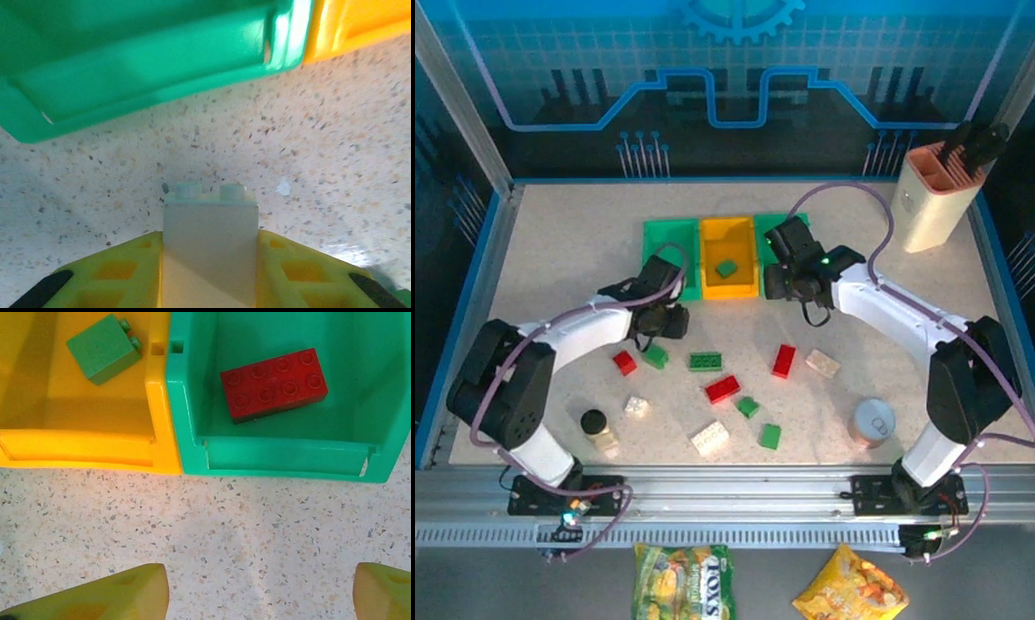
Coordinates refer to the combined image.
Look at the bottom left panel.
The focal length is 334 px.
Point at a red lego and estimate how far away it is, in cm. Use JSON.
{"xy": [274, 386], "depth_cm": 21.1}
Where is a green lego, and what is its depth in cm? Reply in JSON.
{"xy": [104, 349], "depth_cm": 22.2}
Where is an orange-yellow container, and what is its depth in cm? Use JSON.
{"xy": [34, 352], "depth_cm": 22.3}
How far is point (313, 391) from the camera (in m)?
0.210
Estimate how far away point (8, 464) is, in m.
0.202
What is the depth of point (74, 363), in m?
0.238
